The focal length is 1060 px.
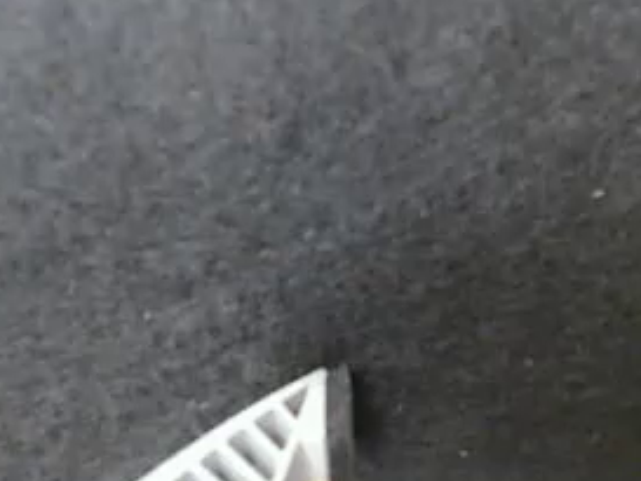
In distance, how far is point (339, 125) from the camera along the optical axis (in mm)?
82

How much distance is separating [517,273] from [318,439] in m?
0.023

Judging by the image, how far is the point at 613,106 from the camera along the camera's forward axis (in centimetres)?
7.9

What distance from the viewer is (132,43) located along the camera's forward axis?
0.267 ft

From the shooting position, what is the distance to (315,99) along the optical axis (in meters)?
0.081

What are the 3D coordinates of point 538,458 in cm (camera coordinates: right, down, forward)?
(2.0, 2.0, 9.5)

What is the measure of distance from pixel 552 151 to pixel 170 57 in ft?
0.098

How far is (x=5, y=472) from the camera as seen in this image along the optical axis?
0.332 feet

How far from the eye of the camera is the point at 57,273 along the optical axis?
0.091 metres

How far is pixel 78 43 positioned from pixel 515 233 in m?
0.037

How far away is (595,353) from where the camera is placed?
0.089 m

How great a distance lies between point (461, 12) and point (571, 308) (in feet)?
0.088

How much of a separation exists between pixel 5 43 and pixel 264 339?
0.031 metres

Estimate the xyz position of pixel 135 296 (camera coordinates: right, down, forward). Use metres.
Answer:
(-0.016, 0.005, 0.091)

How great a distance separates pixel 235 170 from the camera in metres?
0.085

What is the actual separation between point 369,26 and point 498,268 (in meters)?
0.023

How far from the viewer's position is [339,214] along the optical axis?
86mm

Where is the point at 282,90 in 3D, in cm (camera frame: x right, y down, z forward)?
(-0.3, -1.1, 8.1)
